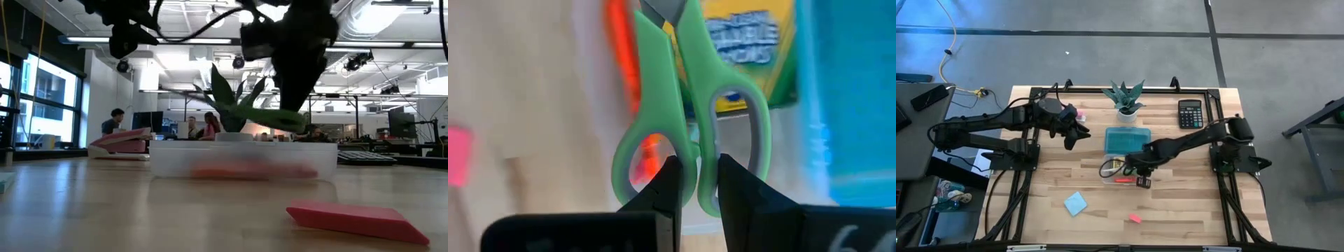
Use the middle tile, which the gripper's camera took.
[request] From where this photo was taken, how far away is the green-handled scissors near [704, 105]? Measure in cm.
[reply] 9.8 centimetres.
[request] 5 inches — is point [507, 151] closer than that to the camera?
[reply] no
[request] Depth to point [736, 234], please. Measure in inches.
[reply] Estimated at 2.7 inches.
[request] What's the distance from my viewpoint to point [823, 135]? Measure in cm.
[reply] The camera is 16.6 centimetres from point [823, 135].
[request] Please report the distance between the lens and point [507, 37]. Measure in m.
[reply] I'd estimate 0.172 metres.
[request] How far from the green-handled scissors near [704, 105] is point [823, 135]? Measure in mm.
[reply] Estimated: 119 millimetres.
